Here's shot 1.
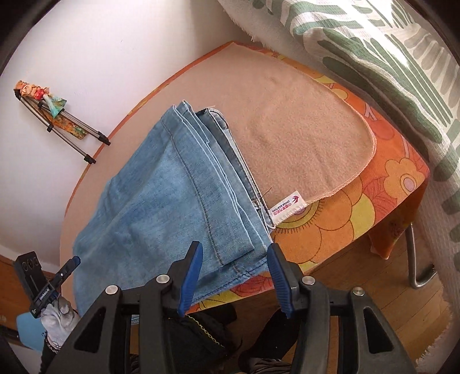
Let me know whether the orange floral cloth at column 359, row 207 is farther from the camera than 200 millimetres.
no

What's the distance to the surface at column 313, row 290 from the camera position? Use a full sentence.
The z-distance from the camera to the surface at column 313, row 290 is 66 millimetres.

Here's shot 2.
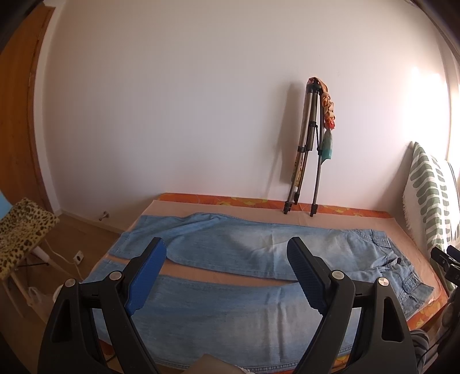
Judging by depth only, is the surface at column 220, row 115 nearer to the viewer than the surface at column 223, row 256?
no

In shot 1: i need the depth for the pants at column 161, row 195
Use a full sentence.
The pants at column 161, row 195 lie at roughly 190 millimetres from the camera.

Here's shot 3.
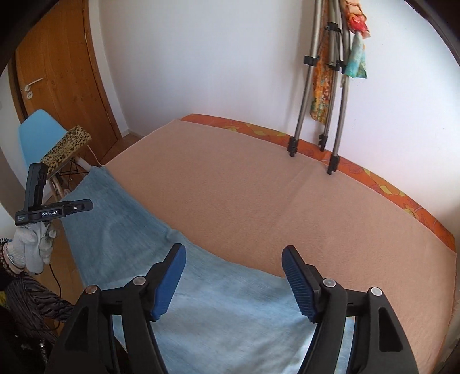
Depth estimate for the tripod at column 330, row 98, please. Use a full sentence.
The depth of the tripod at column 330, row 98 is 327 millimetres.

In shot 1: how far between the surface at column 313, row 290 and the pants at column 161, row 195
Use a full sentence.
Taking depth into account, the surface at column 313, row 290 and the pants at column 161, row 195 are 176 millimetres apart.

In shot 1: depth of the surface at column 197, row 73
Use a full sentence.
Looking through the camera, the surface at column 197, row 73 is about 377 millimetres away.

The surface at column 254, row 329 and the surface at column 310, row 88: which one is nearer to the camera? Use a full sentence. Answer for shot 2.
Between the surface at column 254, row 329 and the surface at column 310, row 88, the one closer to the camera is the surface at column 254, row 329.

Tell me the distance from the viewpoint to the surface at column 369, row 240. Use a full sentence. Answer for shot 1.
The camera's distance to the surface at column 369, row 240 comes out to 371 millimetres.

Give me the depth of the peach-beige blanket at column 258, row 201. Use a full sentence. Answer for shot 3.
The scene depth at the peach-beige blanket at column 258, row 201 is 344 millimetres.

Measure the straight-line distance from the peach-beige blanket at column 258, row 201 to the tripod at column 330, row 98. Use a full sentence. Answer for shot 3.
The real-world distance between the peach-beige blanket at column 258, row 201 and the tripod at column 330, row 98 is approximately 310 millimetres.

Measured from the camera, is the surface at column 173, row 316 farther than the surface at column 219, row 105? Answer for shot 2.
no

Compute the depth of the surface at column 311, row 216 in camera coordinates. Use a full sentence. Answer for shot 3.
The surface at column 311, row 216 appears at a camera distance of 311 millimetres.

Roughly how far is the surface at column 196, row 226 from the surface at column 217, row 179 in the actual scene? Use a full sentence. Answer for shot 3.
The real-world distance between the surface at column 196, row 226 and the surface at column 217, row 179 is approximately 127 millimetres.

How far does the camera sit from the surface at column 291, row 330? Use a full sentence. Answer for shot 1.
Relative to the camera, the surface at column 291, row 330 sits at a depth of 347 millimetres.

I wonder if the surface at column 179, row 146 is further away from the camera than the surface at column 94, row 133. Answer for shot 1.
no

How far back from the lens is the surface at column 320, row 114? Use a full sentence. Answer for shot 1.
In camera coordinates, the surface at column 320, row 114 has a depth of 179 millimetres.

